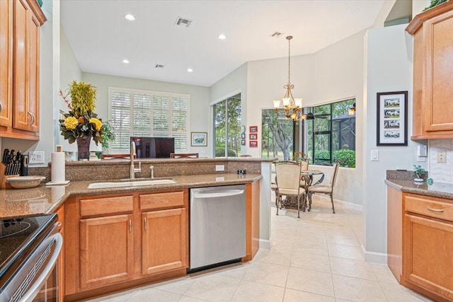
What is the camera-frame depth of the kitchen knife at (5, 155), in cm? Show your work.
Edges: (6, 148), (4, 164)
Physical size parallel to the image plane ≈ 13.5 cm
Size in pixels = √((6 - 4)² + (164 - 148)²) = 16 px
Focal length ≈ 240 px
Depth = focal length × physical size / size in pixels = 240 × 13.5 / 16 = 202.5 cm
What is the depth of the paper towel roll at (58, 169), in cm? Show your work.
Edges: (58, 151), (58, 184)
Physical size parallel to the image plane ≈ 28.9 cm
Size in pixels = 184 - 151 = 33 px
Depth = focal length × physical size / size in pixels = 240 × 28.9 / 33 = 210.2 cm
